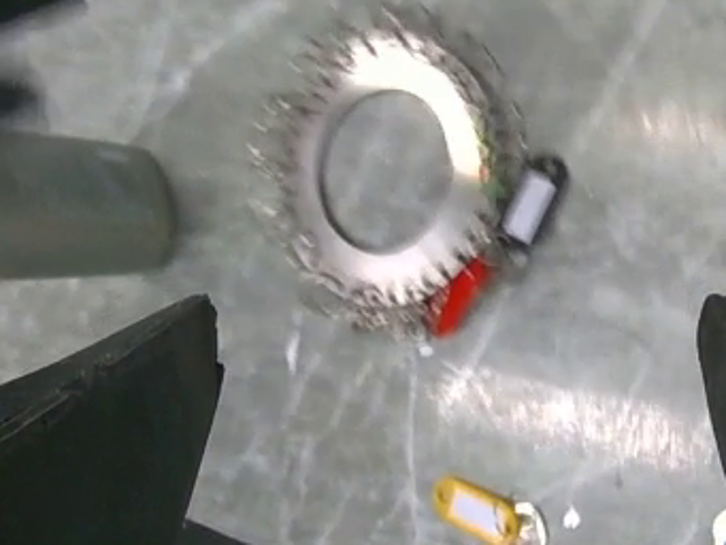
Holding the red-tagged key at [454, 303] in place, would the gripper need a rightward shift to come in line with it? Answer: No.
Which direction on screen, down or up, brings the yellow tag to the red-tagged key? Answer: up
